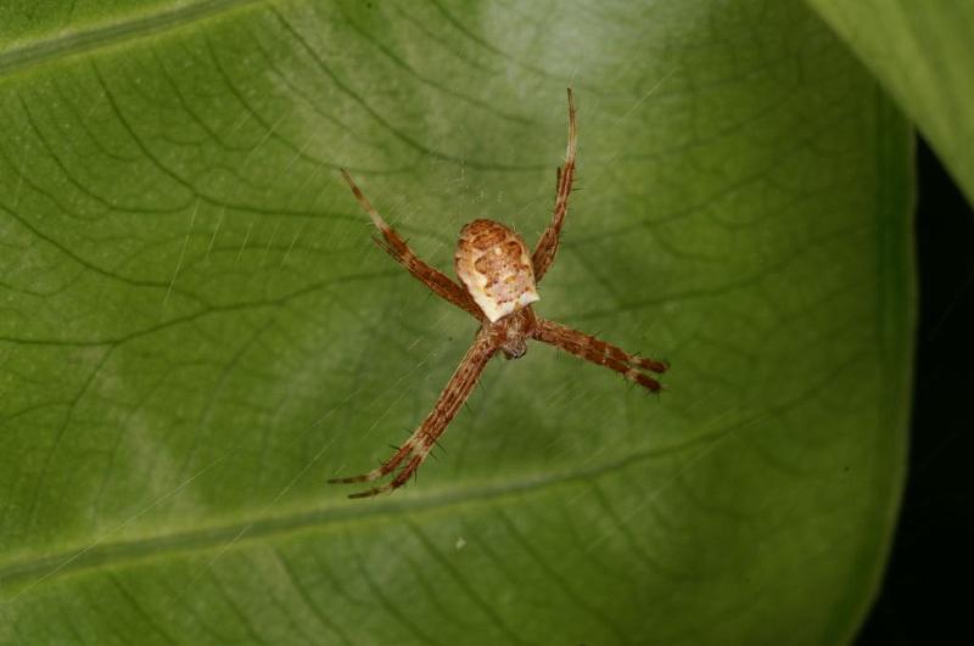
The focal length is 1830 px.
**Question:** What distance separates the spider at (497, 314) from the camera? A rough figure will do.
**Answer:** 0.10 m

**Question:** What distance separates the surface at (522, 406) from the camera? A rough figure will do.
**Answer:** 0.10 m

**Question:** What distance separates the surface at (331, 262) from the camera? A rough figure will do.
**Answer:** 0.10 m

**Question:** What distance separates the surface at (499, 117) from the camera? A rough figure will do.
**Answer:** 0.10 m

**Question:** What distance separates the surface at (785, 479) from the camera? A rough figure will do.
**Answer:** 0.10 m

